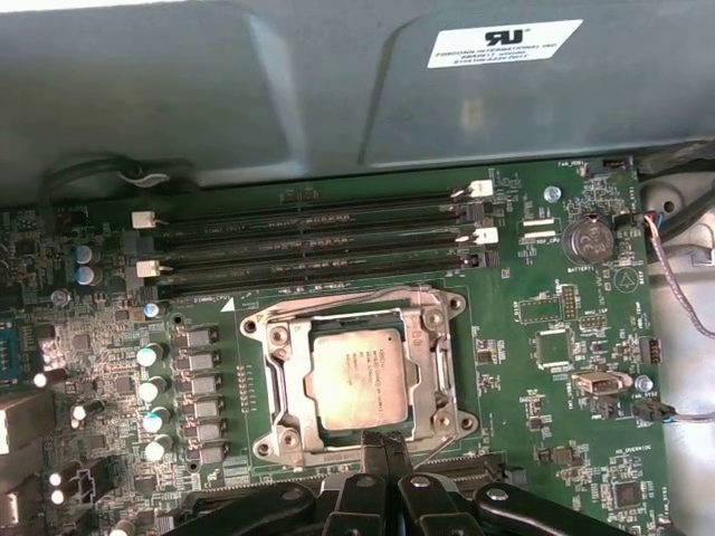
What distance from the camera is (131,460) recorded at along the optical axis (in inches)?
7.70

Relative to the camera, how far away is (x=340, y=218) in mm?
199

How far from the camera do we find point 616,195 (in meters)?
0.210

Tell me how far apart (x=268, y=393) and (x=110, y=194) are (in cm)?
11.3

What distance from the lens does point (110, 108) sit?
0.118 meters

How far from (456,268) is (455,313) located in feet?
0.067

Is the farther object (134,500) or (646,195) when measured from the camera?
(646,195)

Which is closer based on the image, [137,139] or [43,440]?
[137,139]

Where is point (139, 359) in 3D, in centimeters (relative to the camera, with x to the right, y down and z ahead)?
(-9.4, 3.7, 18.9)

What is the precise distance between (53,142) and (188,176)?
6.0cm

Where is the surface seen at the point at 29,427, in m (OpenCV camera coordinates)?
(-0.134, 0.063, 0.178)

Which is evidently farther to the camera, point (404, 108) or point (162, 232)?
point (162, 232)

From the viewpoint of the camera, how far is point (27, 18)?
7.8 centimetres

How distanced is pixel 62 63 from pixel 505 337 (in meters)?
0.189

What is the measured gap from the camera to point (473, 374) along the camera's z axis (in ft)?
0.672

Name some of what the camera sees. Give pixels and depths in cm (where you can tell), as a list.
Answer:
- green motherboard (546, 391): 20.7 cm
- cpu cover (435, 348): 19.8 cm
- thin wire locking lever (349, 302)

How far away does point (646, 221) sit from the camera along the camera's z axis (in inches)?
7.71

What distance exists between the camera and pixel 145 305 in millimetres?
191
